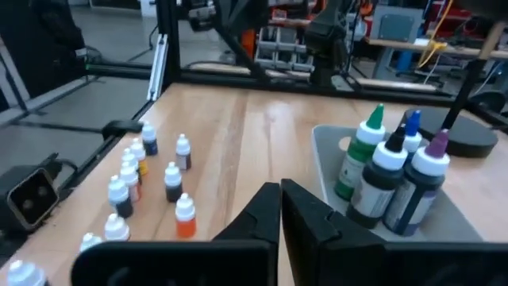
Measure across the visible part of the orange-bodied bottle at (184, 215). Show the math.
Actual size: about 1.8 cm
Edge pixels: (175, 216), (194, 215)
Apparent size = sqrt((194 - 175)^2 + (216 - 215)^2) = 19 px
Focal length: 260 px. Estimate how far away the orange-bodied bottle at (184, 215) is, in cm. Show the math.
Depth = focal length * actual size / apparent size = 260 * 1.8 / 19 = 24.6 cm
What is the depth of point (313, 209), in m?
0.08
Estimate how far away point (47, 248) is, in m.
0.23
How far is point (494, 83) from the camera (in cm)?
253.2
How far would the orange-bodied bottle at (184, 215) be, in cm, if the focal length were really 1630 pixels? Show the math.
Depth = focal length * actual size / apparent size = 1630 * 1.8 / 19 = 154.4 cm
